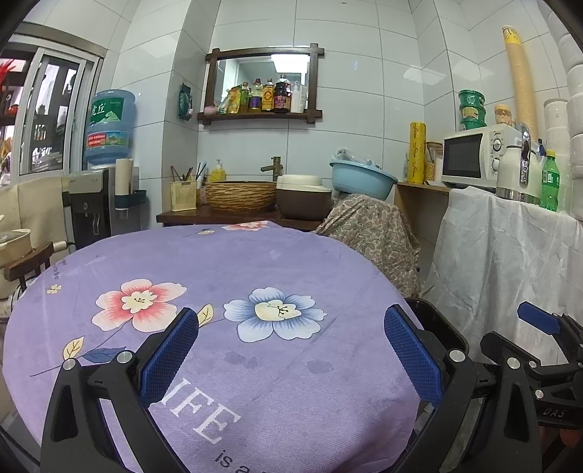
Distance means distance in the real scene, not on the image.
Estimate the distance that separates point (221,241) and point (370,128). -> 1.192 m
Order point (370,128) and point (172,75) by distance to the camera: which is closest? -> Point (172,75)
How far does the camera sit from point (144,186)? -> 1.027 m
distance from camera to point (192,191)? -> 1.141 m
Range to point (483,286)? -> 0.497 m
What's the camera's distance to point (250,143)? -> 1.340 m
Quick one: depth of point (221,241)? -> 0.559 m
how far between point (250,143) and point (144,186) -> 0.680 m
